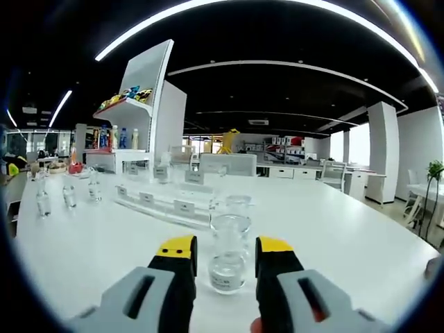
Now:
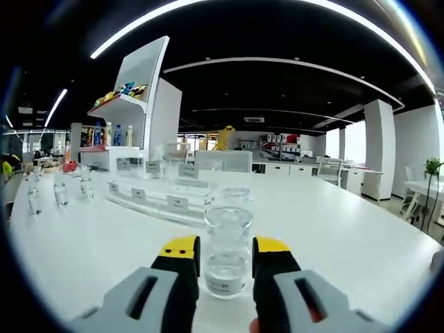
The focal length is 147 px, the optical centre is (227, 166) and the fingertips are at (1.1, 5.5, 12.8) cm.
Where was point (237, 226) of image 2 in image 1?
[237, 231]
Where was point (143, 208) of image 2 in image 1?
[150, 211]
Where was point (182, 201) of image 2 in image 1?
[189, 206]
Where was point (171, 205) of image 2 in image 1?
[178, 209]
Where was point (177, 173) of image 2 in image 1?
[184, 179]
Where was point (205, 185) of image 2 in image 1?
[209, 190]
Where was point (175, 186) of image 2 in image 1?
[181, 190]
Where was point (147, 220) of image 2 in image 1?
[154, 222]
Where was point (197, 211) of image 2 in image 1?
[202, 214]
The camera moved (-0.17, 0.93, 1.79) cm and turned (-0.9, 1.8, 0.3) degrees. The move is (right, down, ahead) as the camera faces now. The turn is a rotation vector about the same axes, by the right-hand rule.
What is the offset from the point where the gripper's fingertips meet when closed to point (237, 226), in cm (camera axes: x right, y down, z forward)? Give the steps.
Match in image 1: (237, 231)
Lens distortion: small
With the camera's turn undone = (237, 231) rotated by (0.9, -1.8, -0.3) degrees = (233, 228)
Parallax in x = 233 - 237 = -4 px, too small to triangulate
Estimated depth ≈ 10.8 cm
Right of the camera ≈ 0.7 cm
Down from the camera ≈ 4.7 cm
Offset = (right, down, depth) - fingertips = (0.7, 4.7, 10.8) - (1.1, 5.5, 12.8) = (-0.4, -0.8, -2.0) cm
Would the fingertips close on that exact spot? yes
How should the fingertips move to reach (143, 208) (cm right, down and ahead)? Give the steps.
Match in image 1: (150, 211)
Lens distortion: too large to triangulate
Estimated depth ≈ 29.2 cm
Right of the camera ≈ -19.6 cm
Down from the camera ≈ 9.7 cm
Offset = (right, down, depth) - fingertips = (-19.6, 9.7, 29.2) - (1.1, 5.5, 12.8) = (-20.7, 4.2, 16.4) cm
Would the fingertips close on that exact spot? no
